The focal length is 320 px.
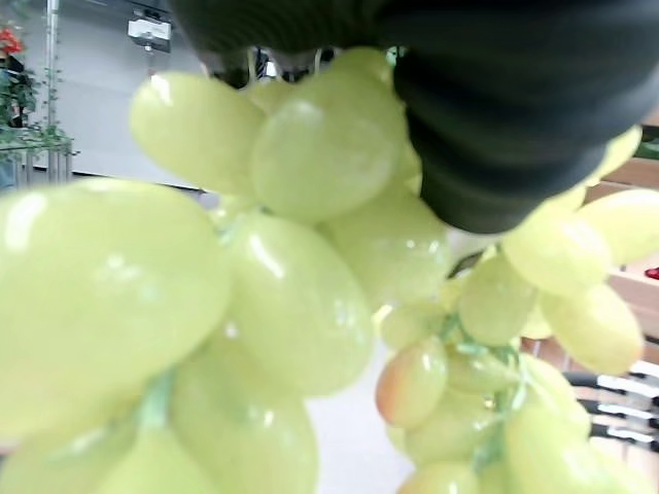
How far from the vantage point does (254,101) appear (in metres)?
0.078

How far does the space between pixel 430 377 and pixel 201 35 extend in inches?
4.02

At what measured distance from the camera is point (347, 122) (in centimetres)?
5.8

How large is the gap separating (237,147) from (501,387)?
98mm

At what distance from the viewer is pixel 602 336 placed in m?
0.092

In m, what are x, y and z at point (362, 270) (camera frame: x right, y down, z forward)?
(0.005, 0.001, 0.066)

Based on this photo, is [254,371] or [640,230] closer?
[254,371]

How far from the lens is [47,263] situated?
1.74 inches

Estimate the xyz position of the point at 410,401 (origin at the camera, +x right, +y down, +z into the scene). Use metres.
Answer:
(0.022, 0.040, 0.094)

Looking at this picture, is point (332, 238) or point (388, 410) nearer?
point (332, 238)

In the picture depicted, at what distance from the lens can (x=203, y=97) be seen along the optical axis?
2.77 inches

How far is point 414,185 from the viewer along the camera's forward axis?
7.1 centimetres

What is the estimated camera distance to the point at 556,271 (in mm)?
79

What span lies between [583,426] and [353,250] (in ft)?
0.283

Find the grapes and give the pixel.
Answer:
[257, 297]

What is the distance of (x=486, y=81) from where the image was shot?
1.89 inches

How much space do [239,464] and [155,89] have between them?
0.079 metres

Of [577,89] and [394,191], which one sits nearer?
[577,89]
